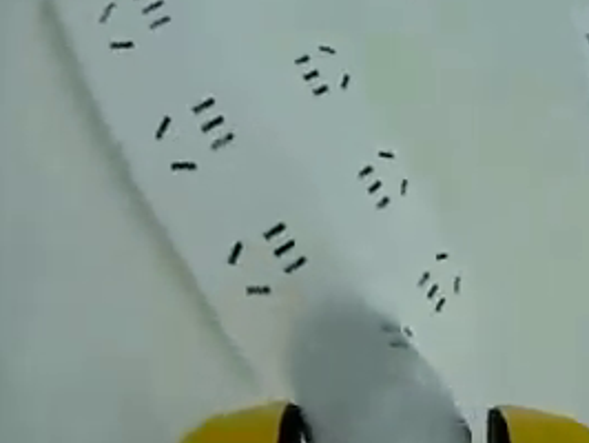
Give me the range from the camera to point column 550, row 430. Answer: The camera is 3.4 in from point column 550, row 430.
point column 525, row 430 vs point column 481, row 134, which is further away Answer: Point column 481, row 134 is the more distant one.
Now find how far point column 481, row 134 is from point column 193, row 286. Answer: 6.1 in
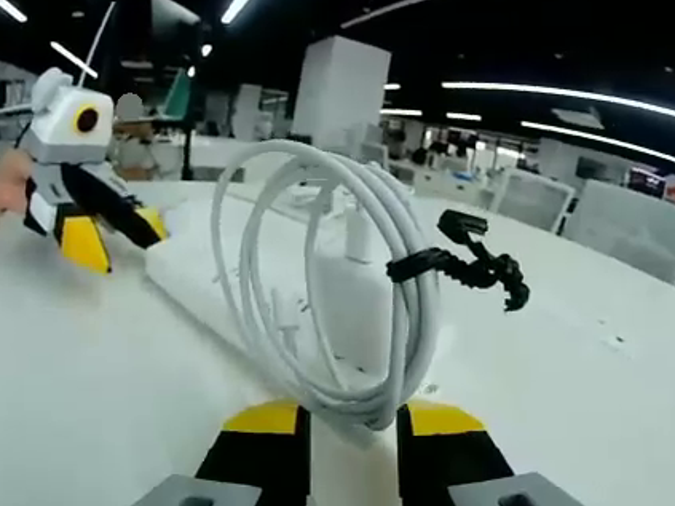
Give me the range from the camera to point column 173, row 21. Answer: The camera is 50.7 in from point column 173, row 21.
point column 150, row 431 vs point column 602, row 339, which is further away Answer: Point column 602, row 339 is the more distant one.
Now find how far point column 356, row 146 is from point column 602, row 339. Answer: 154.1 in
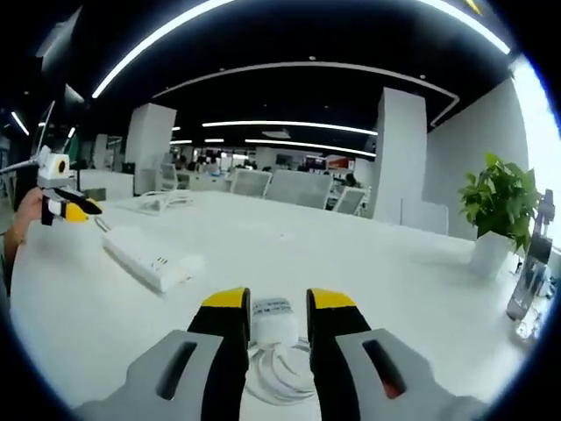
Give me the range from the camera to point column 240, row 170. Answer: The camera is 74.6 in from point column 240, row 170.
point column 282, row 182 vs point column 148, row 299, which is further away Answer: Point column 282, row 182 is the more distant one.
Now find how far point column 287, row 124 is from point column 282, row 182. Answer: 137.4 in
